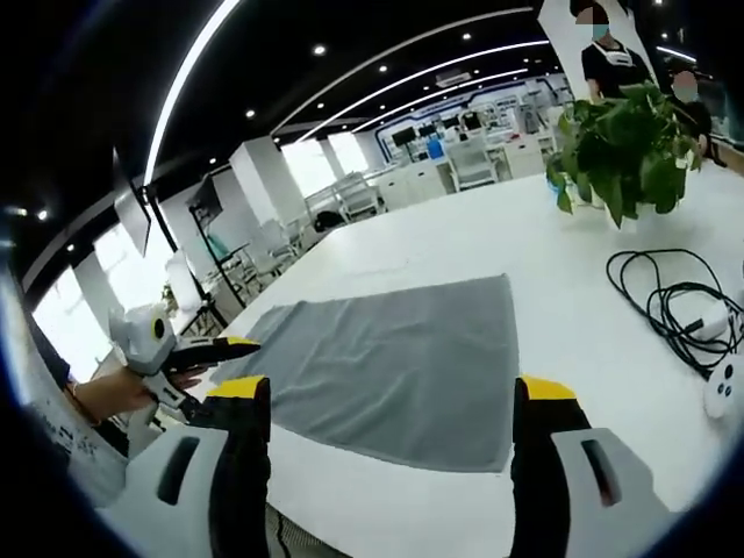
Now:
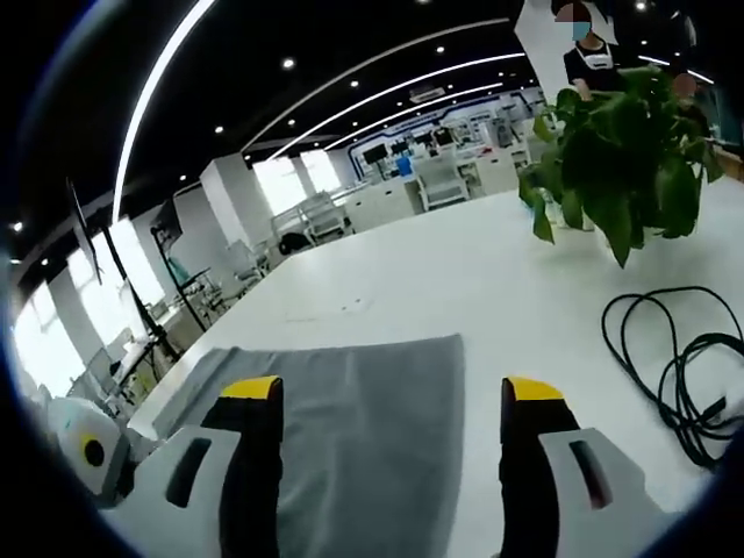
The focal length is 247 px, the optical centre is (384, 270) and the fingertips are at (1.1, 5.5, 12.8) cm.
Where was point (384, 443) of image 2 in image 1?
[450, 361]
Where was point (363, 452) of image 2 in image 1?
[432, 369]
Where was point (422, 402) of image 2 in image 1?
[481, 326]
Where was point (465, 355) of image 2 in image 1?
[511, 290]
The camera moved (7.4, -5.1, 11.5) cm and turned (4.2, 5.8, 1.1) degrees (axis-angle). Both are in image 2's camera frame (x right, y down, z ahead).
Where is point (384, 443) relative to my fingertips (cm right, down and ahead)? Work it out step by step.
In image 1: (450, 361)
Lens distortion: too large to triangulate
Estimated depth ≈ 21.4 cm
Right of the camera ≈ -0.1 cm
Down from the camera ≈ 18.3 cm
From the fingertips = (right, down, depth) − fingertips = (-0.1, 18.3, 21.4) − (1.1, 5.5, 12.8) = (-1.2, 12.8, 8.6) cm
Between the fingers? no
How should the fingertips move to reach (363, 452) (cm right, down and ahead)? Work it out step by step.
In image 1: (432, 369)
Lens distortion: too large to triangulate
Estimated depth ≈ 20.9 cm
Right of the camera ≈ -2.3 cm
Down from the camera ≈ 19.4 cm
From the fingertips = (right, down, depth) − fingertips = (-2.3, 19.4, 20.9) − (1.1, 5.5, 12.8) = (-3.4, 13.9, 8.1) cm
Between the fingers? no
